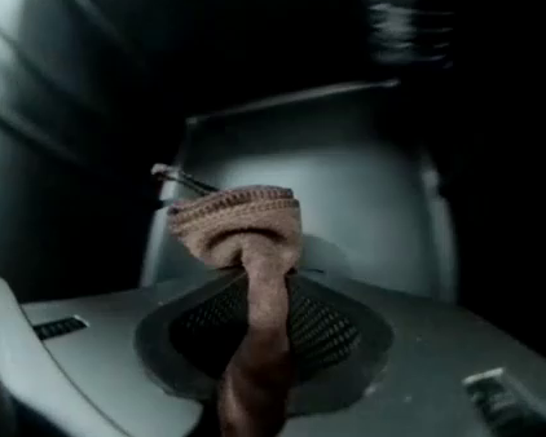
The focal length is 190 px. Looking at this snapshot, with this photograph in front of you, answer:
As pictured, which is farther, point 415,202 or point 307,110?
point 307,110

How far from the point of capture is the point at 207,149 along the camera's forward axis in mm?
215

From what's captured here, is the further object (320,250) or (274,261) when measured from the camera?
(320,250)

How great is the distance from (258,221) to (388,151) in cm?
13.2

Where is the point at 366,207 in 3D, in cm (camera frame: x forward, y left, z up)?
(15.1, -7.6, 0.7)

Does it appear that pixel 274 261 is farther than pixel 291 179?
No

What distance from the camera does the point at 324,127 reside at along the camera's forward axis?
174 mm

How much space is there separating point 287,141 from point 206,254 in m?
0.133

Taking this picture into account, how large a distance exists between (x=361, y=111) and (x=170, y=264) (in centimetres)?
25.6

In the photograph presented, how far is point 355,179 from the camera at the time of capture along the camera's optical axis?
0.519 ft

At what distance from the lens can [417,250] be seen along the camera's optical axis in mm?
133

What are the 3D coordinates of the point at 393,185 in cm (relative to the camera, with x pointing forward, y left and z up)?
(14.6, -10.0, 2.3)

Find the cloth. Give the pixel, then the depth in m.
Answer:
[240, 225], 0.105 m

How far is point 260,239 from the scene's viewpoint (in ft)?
0.353

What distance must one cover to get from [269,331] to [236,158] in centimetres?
16.4

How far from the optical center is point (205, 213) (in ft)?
0.336

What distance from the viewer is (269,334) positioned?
0.331ft

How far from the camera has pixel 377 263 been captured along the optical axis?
142 millimetres
